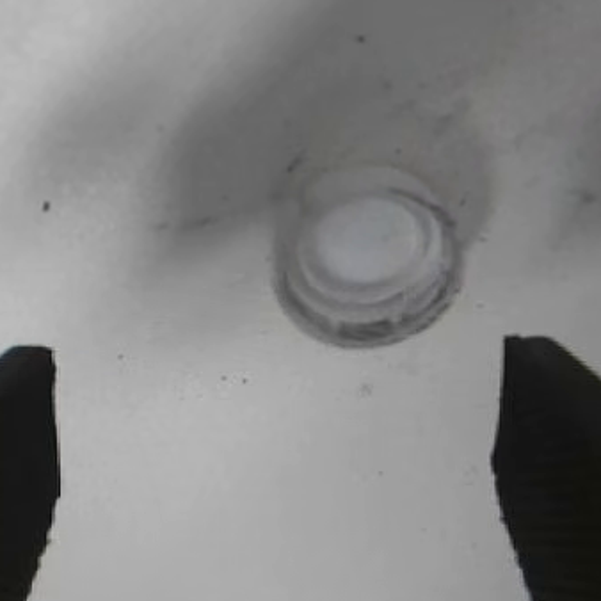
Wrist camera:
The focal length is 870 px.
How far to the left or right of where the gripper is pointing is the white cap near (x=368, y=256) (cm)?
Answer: right 1.5
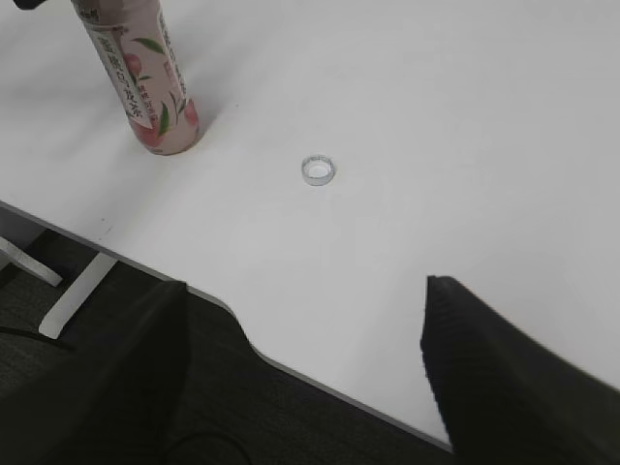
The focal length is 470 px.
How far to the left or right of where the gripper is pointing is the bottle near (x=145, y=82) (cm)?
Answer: left 12.6
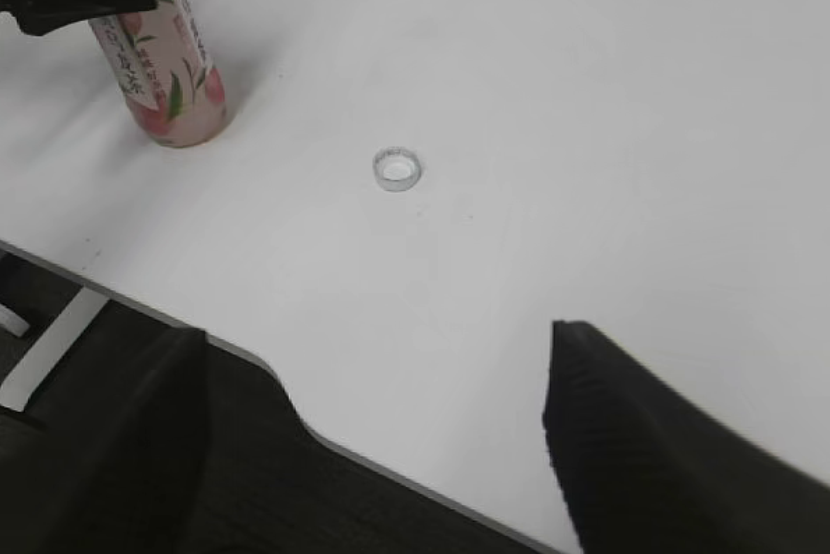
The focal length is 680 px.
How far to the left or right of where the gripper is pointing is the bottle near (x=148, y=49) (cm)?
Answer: left 12.7
